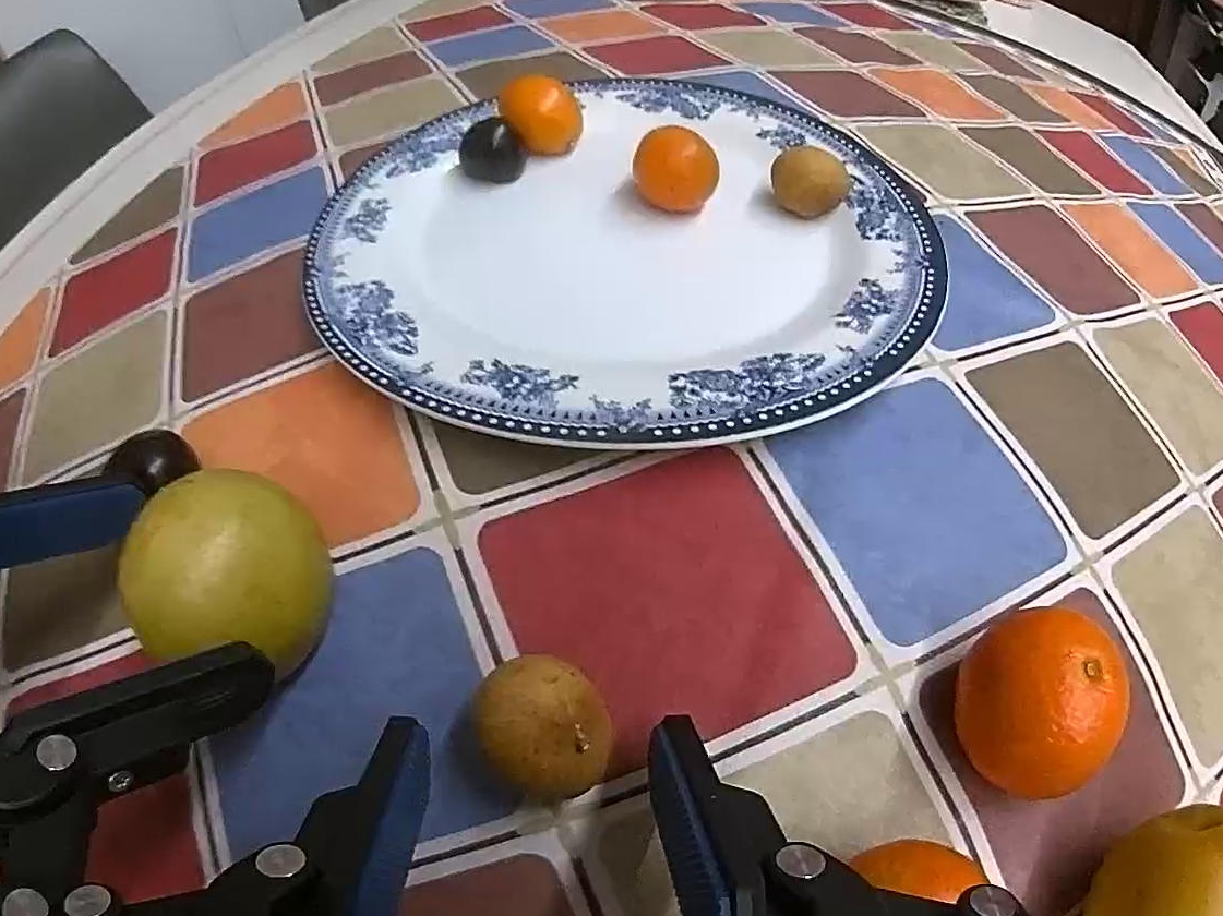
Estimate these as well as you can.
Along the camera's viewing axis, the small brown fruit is 5 inches out.
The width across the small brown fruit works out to 1 inch.
